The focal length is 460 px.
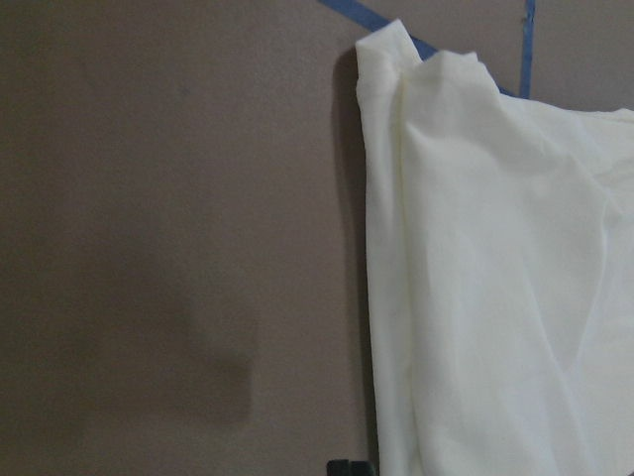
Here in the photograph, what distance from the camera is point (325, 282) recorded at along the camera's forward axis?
0.714ft

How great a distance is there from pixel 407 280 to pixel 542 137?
13.3cm

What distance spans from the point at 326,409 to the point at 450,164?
140 mm

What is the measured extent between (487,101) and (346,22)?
8.8cm

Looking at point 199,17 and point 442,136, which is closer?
point 199,17

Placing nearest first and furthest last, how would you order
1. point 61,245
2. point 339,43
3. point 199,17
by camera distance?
point 61,245 < point 199,17 < point 339,43

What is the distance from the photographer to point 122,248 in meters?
0.175

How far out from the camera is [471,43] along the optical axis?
0.905 feet

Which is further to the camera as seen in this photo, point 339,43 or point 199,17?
point 339,43

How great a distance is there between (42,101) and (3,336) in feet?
0.272

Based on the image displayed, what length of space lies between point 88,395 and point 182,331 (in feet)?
0.129

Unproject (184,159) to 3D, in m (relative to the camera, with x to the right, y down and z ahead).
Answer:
(-0.054, -0.033, 0.188)

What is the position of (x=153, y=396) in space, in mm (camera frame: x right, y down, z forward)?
(-63, 59, 176)

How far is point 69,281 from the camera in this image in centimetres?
16.6

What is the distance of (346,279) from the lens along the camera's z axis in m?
0.223

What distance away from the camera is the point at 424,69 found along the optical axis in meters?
0.240

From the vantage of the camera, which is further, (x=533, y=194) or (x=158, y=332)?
(x=533, y=194)

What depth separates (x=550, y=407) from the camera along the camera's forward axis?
28.4 centimetres

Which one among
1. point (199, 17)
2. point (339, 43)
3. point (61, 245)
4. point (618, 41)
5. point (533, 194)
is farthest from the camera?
point (618, 41)

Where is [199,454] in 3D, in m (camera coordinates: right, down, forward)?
(-0.047, 0.086, 0.185)

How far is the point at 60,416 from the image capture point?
16.1 cm

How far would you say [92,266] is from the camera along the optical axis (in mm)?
170

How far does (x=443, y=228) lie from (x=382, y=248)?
3.6cm
